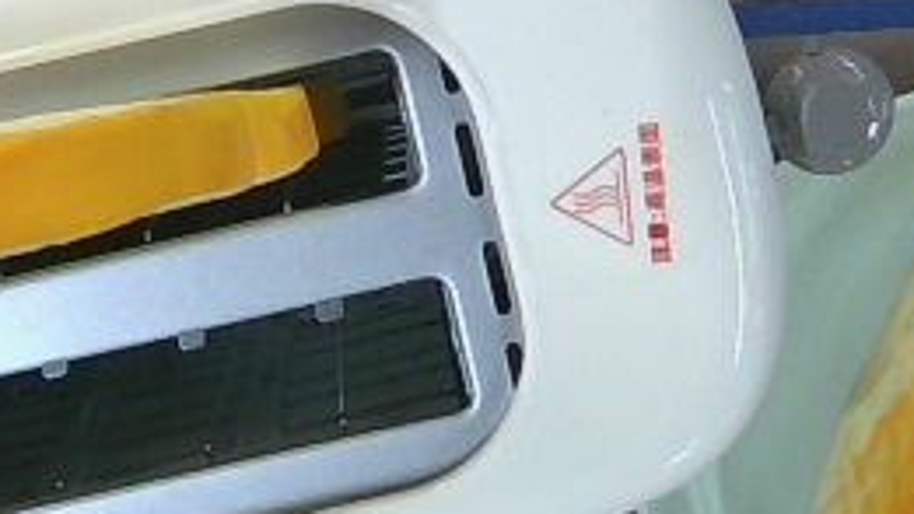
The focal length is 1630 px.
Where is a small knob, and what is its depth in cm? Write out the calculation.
Pixel: (831, 106)
Edges: (828, 47), (828, 173)
Apparent size = 173 - 47 = 126 px
Physical size ≈ 2.4 cm
Depth = focal length · physical size / apparent size = 1630 · 2.4 / 126 = 31.0 cm
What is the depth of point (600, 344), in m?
0.285
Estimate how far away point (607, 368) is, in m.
0.286
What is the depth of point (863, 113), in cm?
30.5
